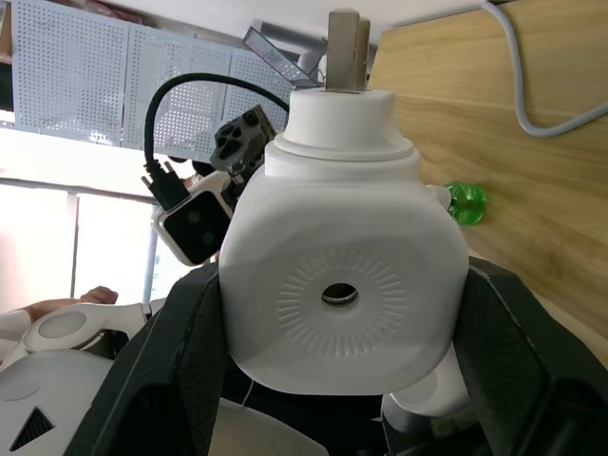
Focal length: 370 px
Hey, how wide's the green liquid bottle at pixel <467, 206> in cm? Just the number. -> 3.8
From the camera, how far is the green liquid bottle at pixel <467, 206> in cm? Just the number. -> 38.7
